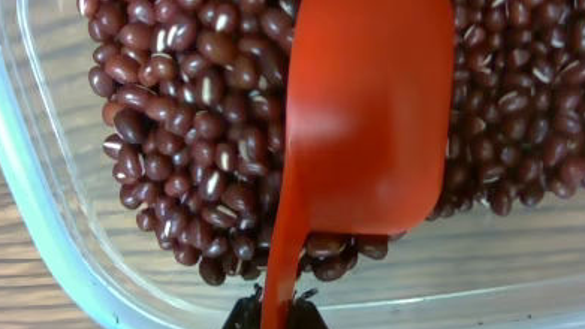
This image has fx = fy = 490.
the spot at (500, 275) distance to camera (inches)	7.0
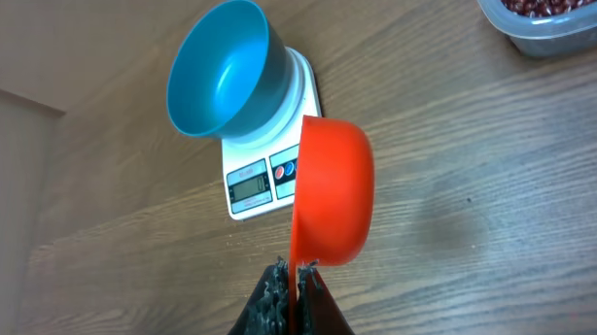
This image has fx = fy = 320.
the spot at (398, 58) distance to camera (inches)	13.7
